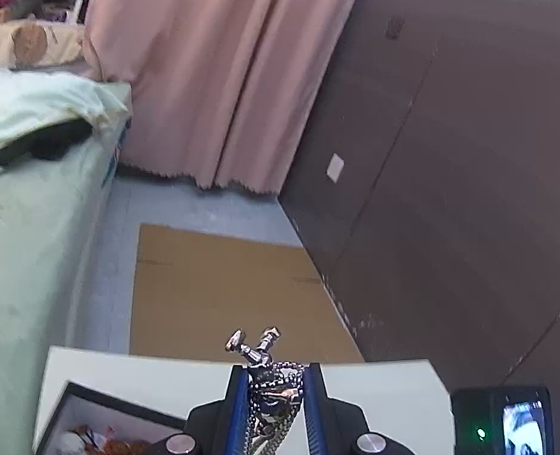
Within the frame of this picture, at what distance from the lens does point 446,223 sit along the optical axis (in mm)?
911

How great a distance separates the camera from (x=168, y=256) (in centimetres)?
123.8

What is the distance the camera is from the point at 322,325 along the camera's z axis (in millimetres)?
1190

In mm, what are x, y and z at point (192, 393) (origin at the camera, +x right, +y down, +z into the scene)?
(-79, 147, 302)

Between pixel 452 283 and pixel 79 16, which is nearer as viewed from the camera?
pixel 452 283

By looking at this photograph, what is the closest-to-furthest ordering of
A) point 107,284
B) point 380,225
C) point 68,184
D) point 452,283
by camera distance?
point 68,184
point 452,283
point 107,284
point 380,225

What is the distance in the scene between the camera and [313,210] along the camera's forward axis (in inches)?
62.94

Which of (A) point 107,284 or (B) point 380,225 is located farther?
(B) point 380,225

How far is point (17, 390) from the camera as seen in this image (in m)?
0.235

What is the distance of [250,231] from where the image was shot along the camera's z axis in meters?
1.587

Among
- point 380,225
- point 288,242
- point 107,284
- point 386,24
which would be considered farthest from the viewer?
point 288,242

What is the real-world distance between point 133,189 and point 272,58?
844mm

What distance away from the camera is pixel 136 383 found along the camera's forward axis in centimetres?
28.8

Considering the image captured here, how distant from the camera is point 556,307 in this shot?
22.54 inches

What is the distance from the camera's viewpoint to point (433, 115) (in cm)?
100.9

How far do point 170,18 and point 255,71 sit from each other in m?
0.441

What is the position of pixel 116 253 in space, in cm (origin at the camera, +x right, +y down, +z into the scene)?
(-54.9, 7.7, 115.7)

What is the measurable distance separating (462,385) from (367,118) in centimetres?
98.1

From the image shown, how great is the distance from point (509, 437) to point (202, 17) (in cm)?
158.8

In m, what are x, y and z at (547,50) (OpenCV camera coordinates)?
(0.637, -0.458, 0.644)

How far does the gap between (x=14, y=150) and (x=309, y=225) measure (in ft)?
4.044

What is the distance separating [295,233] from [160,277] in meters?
0.751

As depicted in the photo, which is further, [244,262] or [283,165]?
[283,165]
